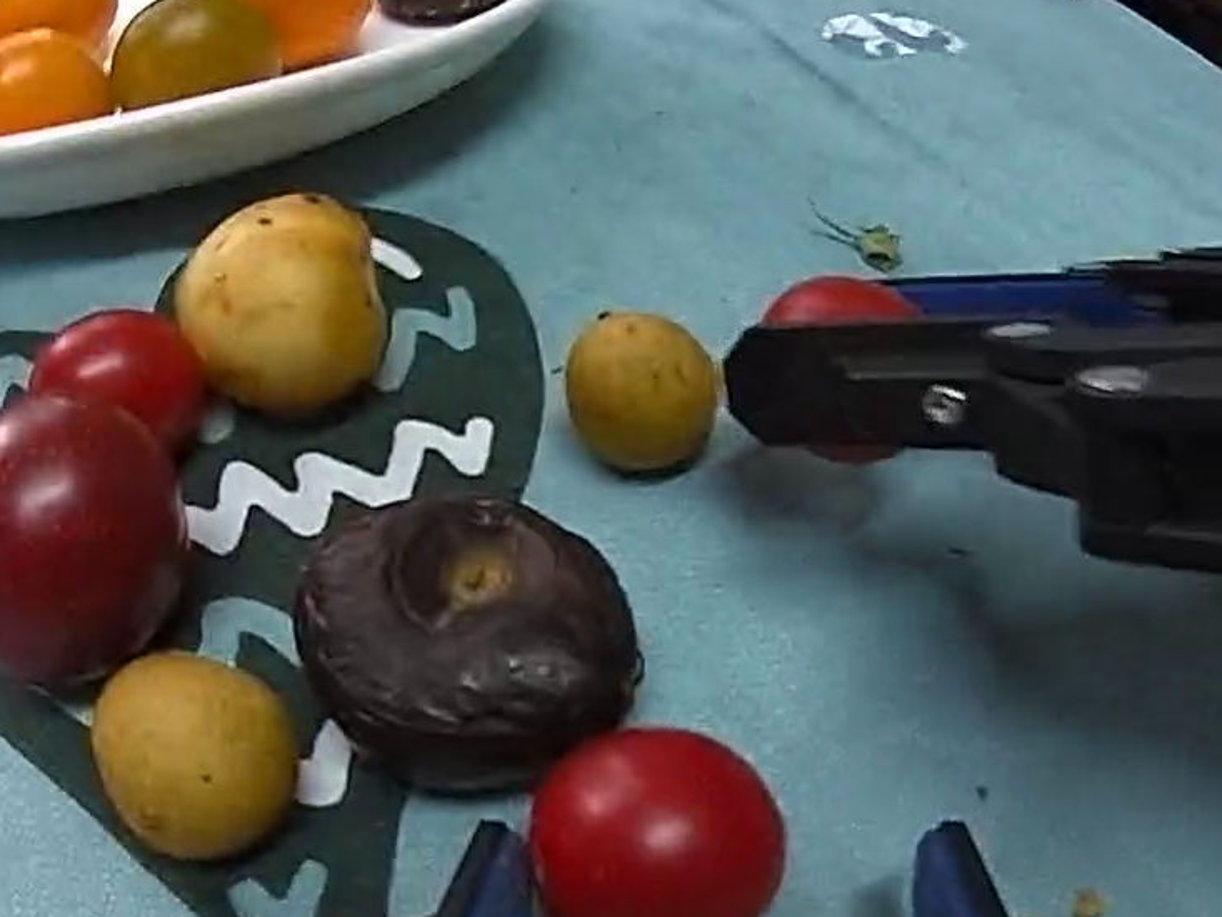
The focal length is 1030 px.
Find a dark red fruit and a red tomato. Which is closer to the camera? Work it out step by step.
Dark red fruit: at (129, 355), depth ≈ 14.2 cm
Red tomato: at (656, 837), depth ≈ 11.1 cm
Compare the depths: 11.1 < 14.2
Closer to the camera: red tomato
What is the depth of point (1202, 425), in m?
0.085
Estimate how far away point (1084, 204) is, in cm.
27.0
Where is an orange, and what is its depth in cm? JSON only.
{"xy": [35, 77], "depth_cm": 16.2}
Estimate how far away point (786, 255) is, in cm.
22.3
